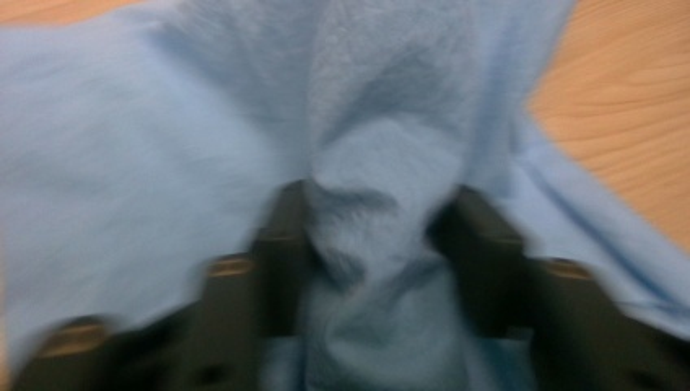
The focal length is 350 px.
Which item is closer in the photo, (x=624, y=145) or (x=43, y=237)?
(x=43, y=237)

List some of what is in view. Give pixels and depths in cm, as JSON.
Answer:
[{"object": "blue cloth", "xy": [165, 147], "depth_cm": 11.9}]

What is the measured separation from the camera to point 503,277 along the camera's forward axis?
0.073 meters

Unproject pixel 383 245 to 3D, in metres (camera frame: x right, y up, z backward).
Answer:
(0.009, -0.012, -0.085)

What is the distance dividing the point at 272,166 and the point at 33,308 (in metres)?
0.080

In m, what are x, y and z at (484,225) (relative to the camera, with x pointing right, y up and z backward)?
(0.030, -0.007, -0.077)

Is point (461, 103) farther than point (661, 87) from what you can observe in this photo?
No

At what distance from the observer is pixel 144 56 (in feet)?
0.428

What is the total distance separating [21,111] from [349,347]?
0.136 meters

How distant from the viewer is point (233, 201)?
95mm

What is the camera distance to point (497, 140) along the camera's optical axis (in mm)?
106

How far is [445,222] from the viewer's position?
9.3cm

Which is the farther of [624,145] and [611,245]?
[624,145]

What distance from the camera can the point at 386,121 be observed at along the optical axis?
0.308ft

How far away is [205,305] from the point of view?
0.202ft

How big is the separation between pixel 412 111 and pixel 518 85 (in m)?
0.051

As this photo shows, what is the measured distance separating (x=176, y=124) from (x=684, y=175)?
0.184m

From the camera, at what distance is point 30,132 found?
119mm
